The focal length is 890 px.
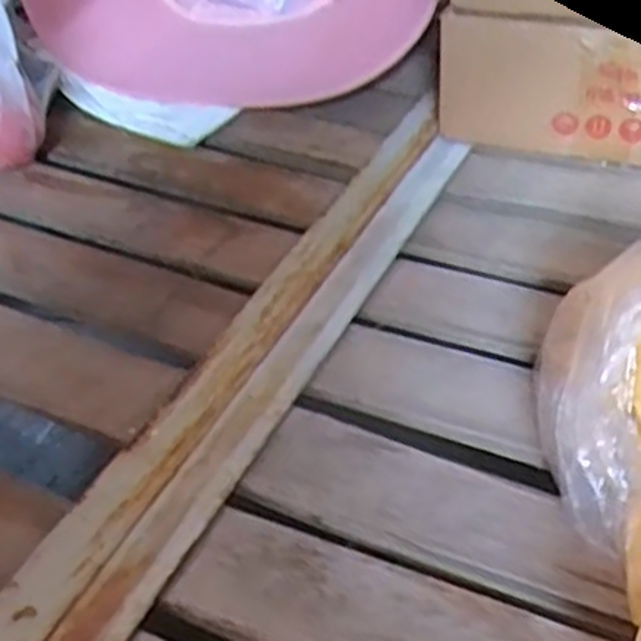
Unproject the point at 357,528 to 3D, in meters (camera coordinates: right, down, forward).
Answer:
(0.018, 0.100, 0.431)

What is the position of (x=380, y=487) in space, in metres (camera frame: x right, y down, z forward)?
(0.030, 0.083, 0.450)

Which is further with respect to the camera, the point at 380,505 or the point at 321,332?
the point at 321,332

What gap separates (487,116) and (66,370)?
15.00 inches

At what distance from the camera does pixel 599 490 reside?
38.1 centimetres

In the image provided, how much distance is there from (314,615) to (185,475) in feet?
0.352

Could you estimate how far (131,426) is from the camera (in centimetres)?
48.9

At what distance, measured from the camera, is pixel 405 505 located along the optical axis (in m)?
0.441

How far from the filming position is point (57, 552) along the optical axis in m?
0.428

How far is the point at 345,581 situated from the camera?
16.20 inches

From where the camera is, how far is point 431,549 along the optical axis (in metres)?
0.419

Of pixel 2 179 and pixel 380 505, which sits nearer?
pixel 380 505

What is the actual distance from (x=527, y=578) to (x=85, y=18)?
26.77 inches

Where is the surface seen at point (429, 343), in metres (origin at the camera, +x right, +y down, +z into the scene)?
(0.065, 0.014, 0.539)

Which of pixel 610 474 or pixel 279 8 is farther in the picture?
pixel 279 8

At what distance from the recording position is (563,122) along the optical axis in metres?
0.676

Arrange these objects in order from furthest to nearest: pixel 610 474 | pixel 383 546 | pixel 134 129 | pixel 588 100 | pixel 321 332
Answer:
1. pixel 134 129
2. pixel 588 100
3. pixel 321 332
4. pixel 383 546
5. pixel 610 474

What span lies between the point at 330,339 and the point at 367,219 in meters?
0.138

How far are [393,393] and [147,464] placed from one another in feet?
0.462

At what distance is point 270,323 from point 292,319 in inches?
0.56

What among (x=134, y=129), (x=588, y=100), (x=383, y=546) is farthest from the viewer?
(x=134, y=129)

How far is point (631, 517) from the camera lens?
0.382 metres

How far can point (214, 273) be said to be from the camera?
60.9 cm
